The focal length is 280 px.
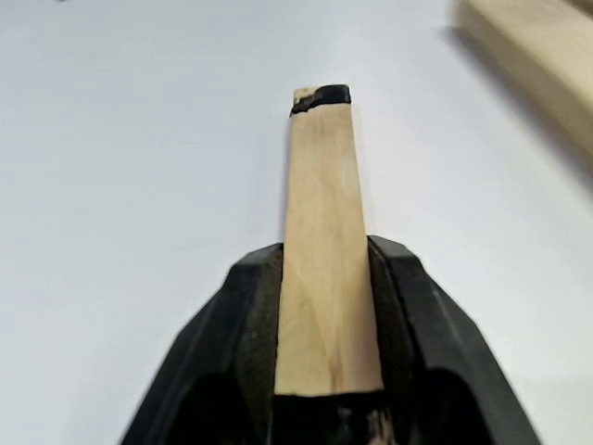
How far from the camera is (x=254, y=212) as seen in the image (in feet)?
0.404

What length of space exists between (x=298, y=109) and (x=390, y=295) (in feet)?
0.331

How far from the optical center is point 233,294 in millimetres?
66

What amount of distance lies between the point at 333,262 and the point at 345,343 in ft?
0.082

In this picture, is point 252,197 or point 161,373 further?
point 252,197

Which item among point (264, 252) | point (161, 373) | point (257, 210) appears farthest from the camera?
point (257, 210)

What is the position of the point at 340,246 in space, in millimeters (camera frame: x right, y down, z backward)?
(11, 3, -93)

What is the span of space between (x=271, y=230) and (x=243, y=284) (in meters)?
0.052

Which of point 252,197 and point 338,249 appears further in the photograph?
point 252,197

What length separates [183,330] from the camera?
0.206ft

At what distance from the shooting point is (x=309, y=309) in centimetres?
8.2

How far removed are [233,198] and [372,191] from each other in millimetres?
63

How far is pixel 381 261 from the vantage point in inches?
2.97

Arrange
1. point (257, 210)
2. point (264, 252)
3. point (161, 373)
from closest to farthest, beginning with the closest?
point (161, 373), point (264, 252), point (257, 210)

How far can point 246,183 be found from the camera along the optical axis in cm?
13.2

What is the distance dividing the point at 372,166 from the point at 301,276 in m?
0.071

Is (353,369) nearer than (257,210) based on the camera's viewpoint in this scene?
Yes

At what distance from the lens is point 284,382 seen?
0.073m

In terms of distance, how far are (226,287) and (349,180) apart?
6.3 cm

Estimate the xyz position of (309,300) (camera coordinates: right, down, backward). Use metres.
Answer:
(0.000, 0.019, -0.084)

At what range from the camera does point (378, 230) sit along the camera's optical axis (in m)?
0.117

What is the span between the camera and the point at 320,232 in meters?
0.097

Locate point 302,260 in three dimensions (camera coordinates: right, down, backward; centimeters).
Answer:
(-0.2, 0.7, -9.2)
